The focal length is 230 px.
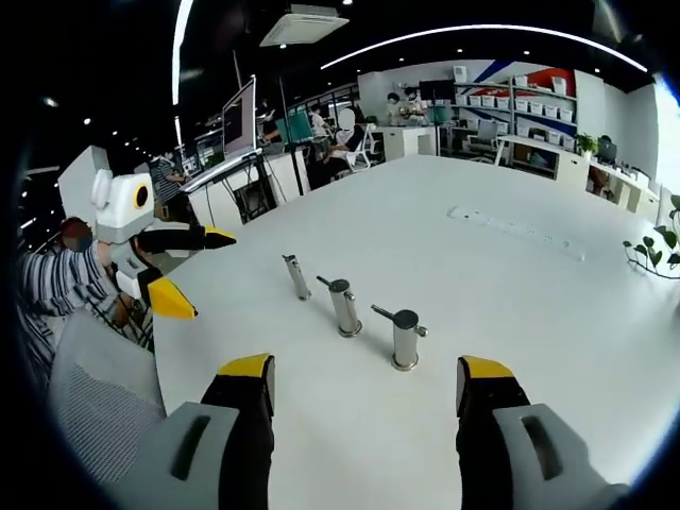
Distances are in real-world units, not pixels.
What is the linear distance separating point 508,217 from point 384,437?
0.457 meters

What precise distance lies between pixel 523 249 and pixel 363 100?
20.059ft

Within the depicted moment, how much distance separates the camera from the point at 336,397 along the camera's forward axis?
17.4cm

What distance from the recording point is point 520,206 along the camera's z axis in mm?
425

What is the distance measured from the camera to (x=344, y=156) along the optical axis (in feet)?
7.522

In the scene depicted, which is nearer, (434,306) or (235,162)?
(434,306)

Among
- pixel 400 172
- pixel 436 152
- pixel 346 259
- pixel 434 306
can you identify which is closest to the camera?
pixel 434 306

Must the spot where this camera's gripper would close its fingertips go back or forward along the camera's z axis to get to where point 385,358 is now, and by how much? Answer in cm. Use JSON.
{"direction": "forward", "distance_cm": 7.7}

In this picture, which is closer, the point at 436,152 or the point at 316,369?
the point at 316,369

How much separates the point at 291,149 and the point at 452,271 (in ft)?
5.874

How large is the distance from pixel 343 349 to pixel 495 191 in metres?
0.571

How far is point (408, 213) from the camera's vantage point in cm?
45.6

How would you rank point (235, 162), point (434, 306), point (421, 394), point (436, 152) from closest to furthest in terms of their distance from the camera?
point (421, 394) → point (434, 306) → point (235, 162) → point (436, 152)

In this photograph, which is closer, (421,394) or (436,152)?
(421,394)

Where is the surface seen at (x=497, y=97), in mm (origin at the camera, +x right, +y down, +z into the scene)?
(3039, -3433, 3051)

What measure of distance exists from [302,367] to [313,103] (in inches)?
232.26

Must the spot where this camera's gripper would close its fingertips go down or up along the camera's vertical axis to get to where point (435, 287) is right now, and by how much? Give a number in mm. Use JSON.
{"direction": "up", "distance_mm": 27}

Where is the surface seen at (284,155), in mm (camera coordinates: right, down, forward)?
(-668, -1001, 1925)

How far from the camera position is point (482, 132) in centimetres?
361.7

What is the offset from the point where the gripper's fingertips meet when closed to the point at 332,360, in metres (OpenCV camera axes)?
(-0.026, 0.039, 0.084)

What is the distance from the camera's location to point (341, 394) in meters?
0.177

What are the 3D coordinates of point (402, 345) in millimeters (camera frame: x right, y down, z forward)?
(39, 69, 169)

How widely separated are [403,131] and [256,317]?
342.1 cm

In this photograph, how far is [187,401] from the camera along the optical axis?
6.51 inches

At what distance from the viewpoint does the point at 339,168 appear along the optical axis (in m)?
2.333

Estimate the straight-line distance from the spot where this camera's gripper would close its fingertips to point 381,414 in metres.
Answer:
0.077

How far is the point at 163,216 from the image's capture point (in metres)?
3.038
